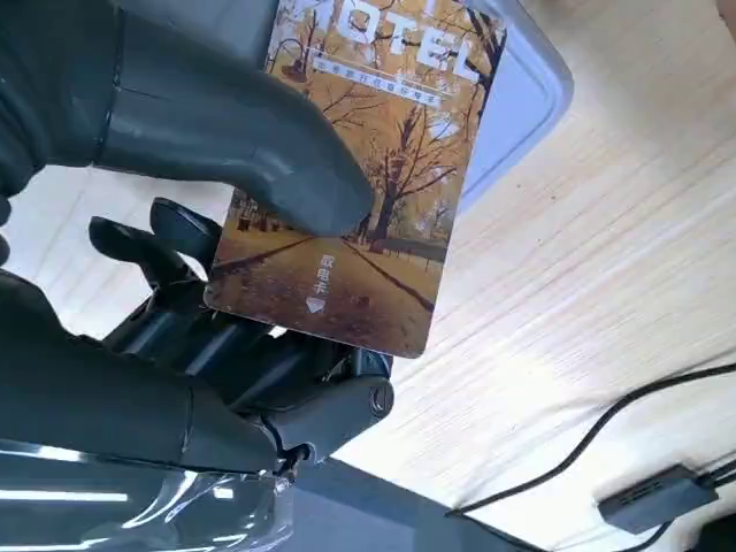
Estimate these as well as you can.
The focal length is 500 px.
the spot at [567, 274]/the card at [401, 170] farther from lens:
The spot at [567, 274].
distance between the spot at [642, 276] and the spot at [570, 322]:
3.5 centimeters.
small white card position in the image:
Small white card not found.
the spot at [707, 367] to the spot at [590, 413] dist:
6.4 centimeters.
